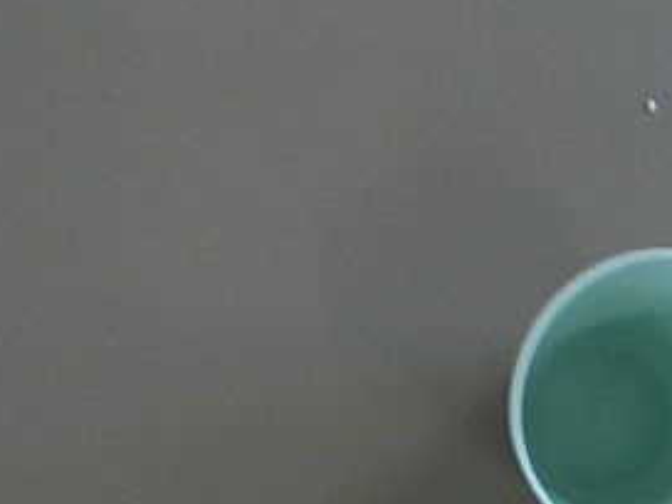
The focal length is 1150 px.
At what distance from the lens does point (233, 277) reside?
36.0 centimetres

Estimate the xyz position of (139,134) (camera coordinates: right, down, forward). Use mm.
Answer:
(-59, -35, 369)

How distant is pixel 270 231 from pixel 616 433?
0.124 m

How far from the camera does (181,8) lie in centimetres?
37.7

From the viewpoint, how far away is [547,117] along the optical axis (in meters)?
0.367

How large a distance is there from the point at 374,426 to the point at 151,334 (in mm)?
72

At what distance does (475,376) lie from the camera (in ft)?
1.156

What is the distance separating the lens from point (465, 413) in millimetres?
350

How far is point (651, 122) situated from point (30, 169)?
0.193m

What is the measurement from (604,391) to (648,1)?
12.9 cm

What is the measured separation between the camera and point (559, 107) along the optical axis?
368 millimetres

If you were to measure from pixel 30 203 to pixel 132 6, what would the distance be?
0.069 metres

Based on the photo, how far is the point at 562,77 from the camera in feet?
1.213

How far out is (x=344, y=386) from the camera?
13.88 inches

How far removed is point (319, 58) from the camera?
373mm

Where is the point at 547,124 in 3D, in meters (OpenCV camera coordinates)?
(0.067, -0.041, 0.367)

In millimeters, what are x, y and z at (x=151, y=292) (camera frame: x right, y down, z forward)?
(-55, 13, 360)

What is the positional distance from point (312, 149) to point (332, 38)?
3.7 cm
